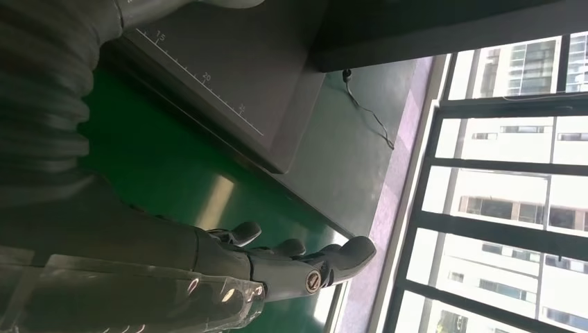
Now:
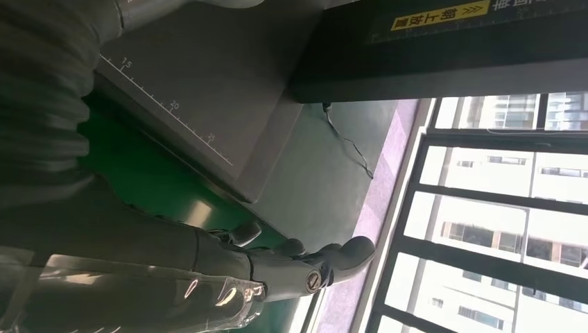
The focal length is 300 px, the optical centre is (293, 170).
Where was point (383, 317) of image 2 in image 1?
[406, 292]
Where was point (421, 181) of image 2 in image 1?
[437, 155]
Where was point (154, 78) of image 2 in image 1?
[186, 49]
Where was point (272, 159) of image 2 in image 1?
[299, 129]
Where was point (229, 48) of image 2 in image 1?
[252, 18]
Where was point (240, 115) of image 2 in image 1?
[267, 85]
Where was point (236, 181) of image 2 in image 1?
[267, 152]
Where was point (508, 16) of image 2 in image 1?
out of view
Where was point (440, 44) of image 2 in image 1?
out of view
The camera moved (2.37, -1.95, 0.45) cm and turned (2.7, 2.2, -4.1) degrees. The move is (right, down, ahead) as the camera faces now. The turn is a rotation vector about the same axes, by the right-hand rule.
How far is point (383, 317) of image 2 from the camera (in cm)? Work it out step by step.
In image 1: (406, 292)
Lens distortion: small
Corrected for the turn = (406, 292) rotated by (-2.7, -2.2, 4.1) degrees = (386, 315)
Parallax in x = 386 − 383 = 3 px, too small to triangulate
Depth by eye ≈ 258.0 cm
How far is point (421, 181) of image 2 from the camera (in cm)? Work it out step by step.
In image 1: (437, 155)
Lens distortion: small
Corrected for the turn = (437, 155) rotated by (-2.7, -2.2, 4.1) degrees = (423, 179)
Parallax in x = 423 − 421 = 2 px, too small to triangulate
Depth by eye ≈ 313.4 cm
